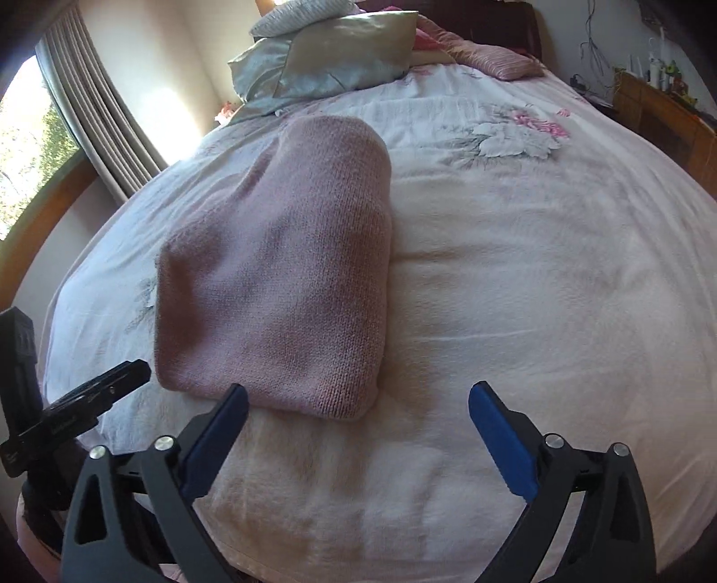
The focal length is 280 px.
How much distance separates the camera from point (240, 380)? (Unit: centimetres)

17.4 cm

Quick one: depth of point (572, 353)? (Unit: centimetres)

14.5 cm

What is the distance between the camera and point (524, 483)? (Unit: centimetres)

5.7 cm

